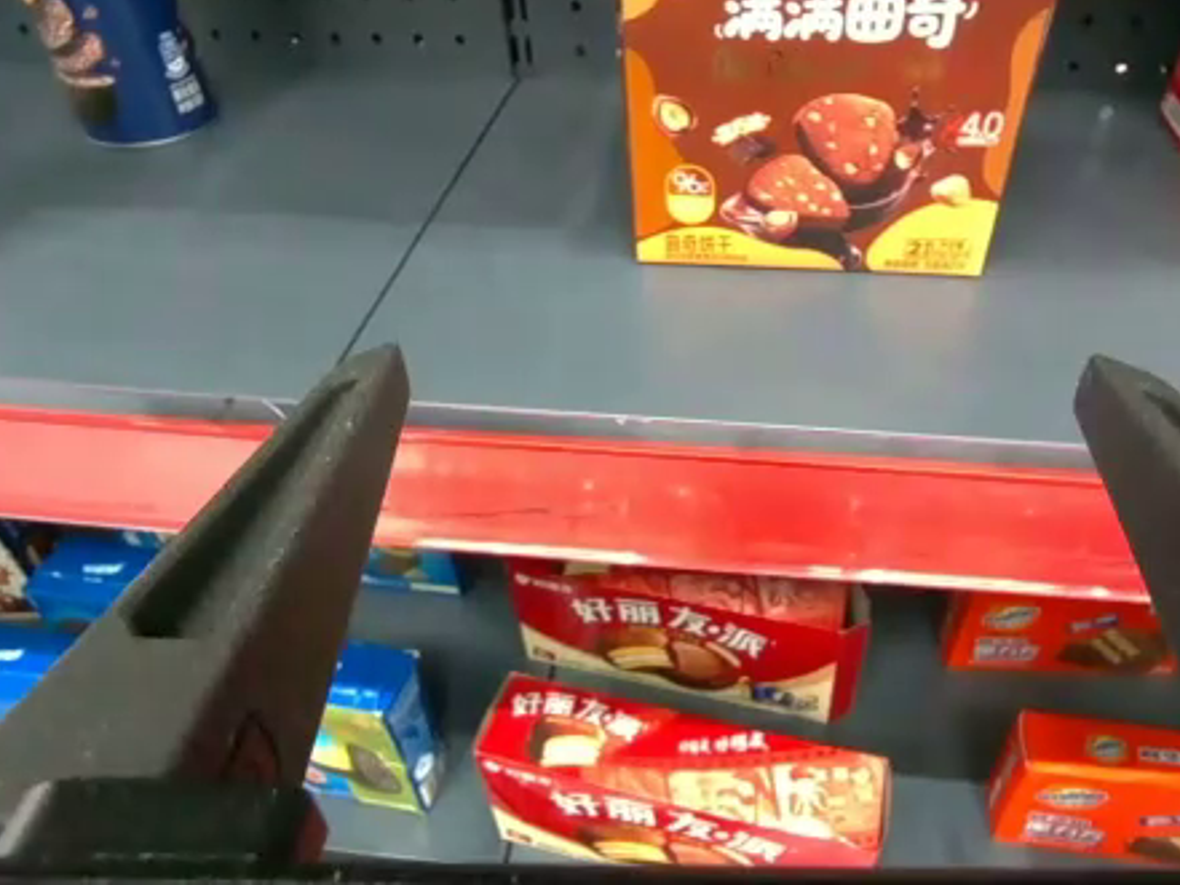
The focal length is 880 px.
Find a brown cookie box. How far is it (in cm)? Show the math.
Position in the image: (838, 84)
Endpoints: (627, 100), (1026, 100)
Span in pixels = 1026 - 627 = 399 px
Physical span ≈ 13.3 cm
Distance = focal length × physical span / span in pixels = 880 × 13.3 / 399 = 29.3 cm
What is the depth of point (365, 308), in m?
0.327
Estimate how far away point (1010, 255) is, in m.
0.354
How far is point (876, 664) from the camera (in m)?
0.665
